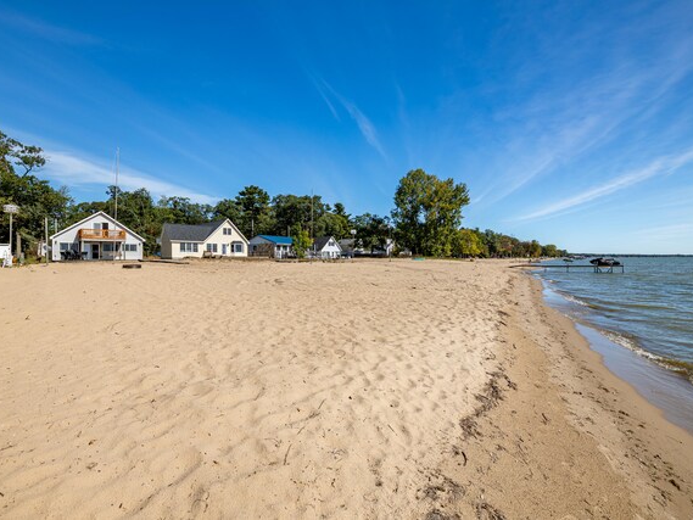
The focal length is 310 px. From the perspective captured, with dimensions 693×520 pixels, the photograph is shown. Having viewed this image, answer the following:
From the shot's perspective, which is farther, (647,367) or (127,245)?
(127,245)

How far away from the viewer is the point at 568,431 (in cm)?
438

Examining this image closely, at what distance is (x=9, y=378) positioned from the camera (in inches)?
161

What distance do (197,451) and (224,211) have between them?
7827cm

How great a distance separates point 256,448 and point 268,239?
55.1 metres

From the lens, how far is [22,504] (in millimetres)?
2175

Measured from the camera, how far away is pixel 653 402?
596cm

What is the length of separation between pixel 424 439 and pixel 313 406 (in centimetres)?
135

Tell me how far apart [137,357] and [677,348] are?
1382 cm

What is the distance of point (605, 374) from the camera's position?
710cm

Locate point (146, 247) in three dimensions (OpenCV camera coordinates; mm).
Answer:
(-34509, -2094, 51787)

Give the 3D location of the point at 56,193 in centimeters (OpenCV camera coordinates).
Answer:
(-3451, -796, 3534)

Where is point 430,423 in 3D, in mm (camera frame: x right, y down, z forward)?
(1033, 2027, 3862)

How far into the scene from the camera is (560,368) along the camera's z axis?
275 inches

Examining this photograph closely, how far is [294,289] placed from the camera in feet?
44.7

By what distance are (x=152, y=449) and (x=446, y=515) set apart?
2719mm

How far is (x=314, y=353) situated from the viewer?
5.62m

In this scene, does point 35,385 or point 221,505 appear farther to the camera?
point 35,385

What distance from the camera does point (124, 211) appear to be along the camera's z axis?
56432 millimetres

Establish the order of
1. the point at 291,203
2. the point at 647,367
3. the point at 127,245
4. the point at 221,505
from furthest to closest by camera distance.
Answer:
the point at 291,203 → the point at 127,245 → the point at 647,367 → the point at 221,505

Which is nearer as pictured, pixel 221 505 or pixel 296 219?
pixel 221 505

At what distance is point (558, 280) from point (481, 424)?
39008mm

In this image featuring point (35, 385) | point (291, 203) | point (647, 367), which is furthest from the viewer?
point (291, 203)
